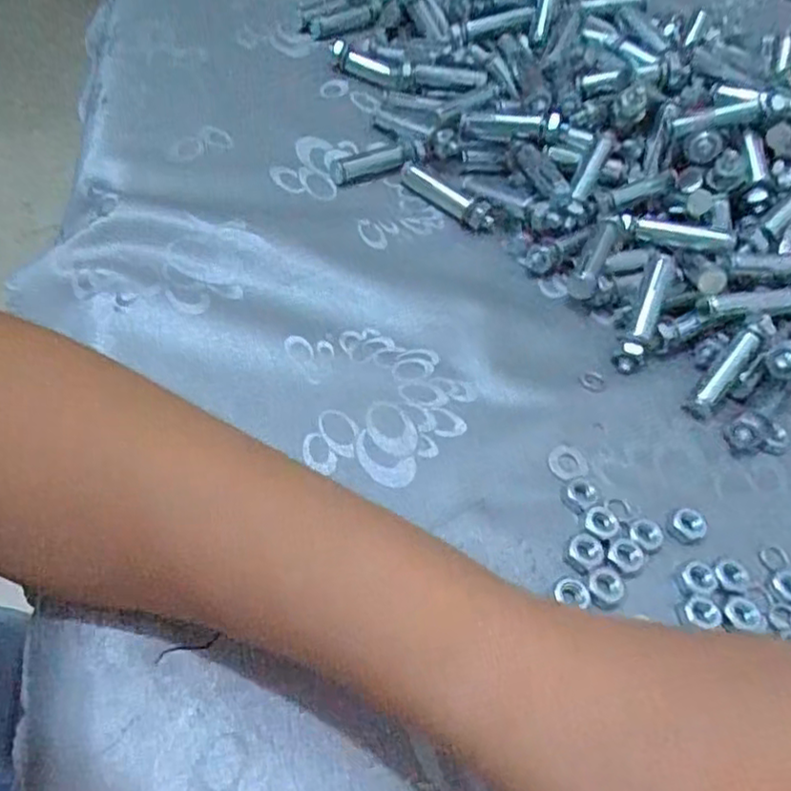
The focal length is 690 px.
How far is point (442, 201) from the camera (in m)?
0.345
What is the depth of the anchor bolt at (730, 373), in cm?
30.0
